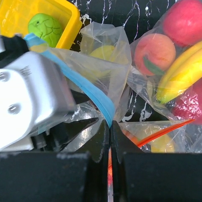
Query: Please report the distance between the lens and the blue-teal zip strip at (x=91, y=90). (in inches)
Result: 5.4 in
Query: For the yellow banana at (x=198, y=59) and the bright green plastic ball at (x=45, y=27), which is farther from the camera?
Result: the bright green plastic ball
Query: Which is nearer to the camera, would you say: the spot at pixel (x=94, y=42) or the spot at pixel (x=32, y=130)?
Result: the spot at pixel (x=32, y=130)
